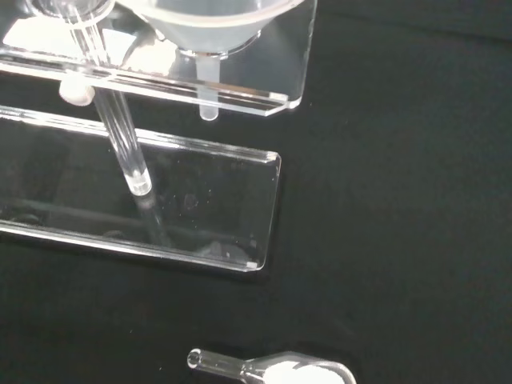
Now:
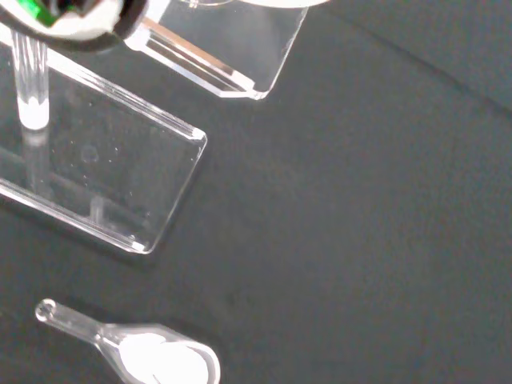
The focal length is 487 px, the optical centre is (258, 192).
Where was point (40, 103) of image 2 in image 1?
[141, 173]
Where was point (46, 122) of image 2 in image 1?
[150, 187]
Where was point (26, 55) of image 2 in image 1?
[120, 139]
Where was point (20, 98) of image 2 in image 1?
[126, 174]
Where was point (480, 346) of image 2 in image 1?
out of view
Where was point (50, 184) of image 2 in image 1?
[167, 234]
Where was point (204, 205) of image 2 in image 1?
[296, 214]
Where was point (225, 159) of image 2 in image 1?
[302, 169]
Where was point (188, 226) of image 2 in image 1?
[288, 236]
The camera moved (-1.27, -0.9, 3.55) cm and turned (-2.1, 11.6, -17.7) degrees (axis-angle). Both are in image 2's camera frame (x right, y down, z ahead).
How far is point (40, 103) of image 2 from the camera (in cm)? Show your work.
Match in image 1: (141, 173)
Lens distortion: small
With the camera's turn undone = (141, 173) rotated by (2.1, -11.6, 17.7) degrees = (46, 100)
Disparity in x = 46 − 40 = 6 px, too small to triangulate
Estimated depth ≈ 28.5 cm
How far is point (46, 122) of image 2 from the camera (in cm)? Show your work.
Match in image 1: (150, 187)
Lens distortion: small
With the camera's turn undone = (150, 187) rotated by (2.1, -11.6, 17.7) degrees = (52, 118)
Disparity in x = 52 − 46 = 6 px, too small to triangulate
Estimated depth ≈ 30.8 cm
